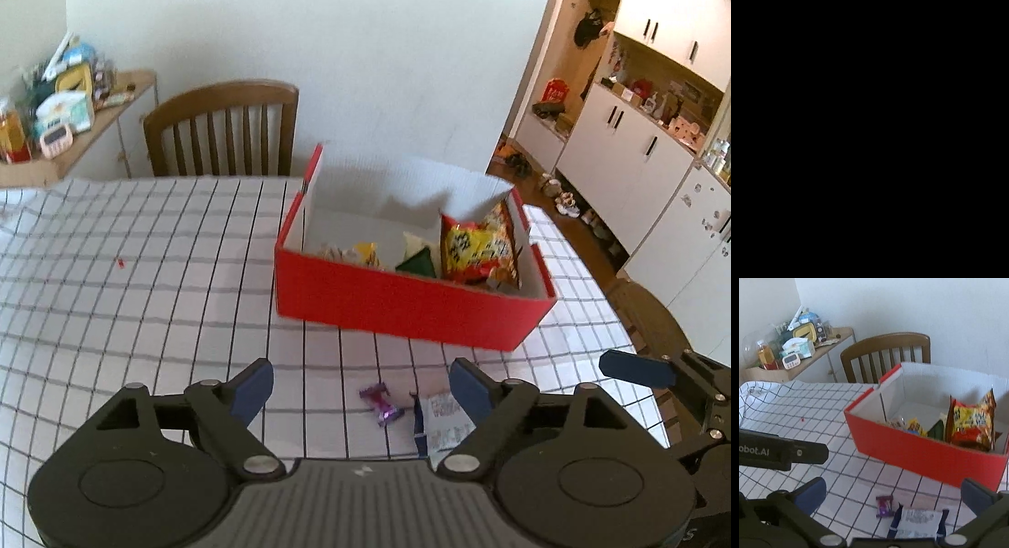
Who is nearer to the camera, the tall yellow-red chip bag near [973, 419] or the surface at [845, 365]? tall yellow-red chip bag near [973, 419]
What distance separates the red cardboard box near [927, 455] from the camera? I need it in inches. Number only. 11.7
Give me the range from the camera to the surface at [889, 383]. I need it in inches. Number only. 18.1
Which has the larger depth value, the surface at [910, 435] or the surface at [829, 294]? surface at [829, 294]
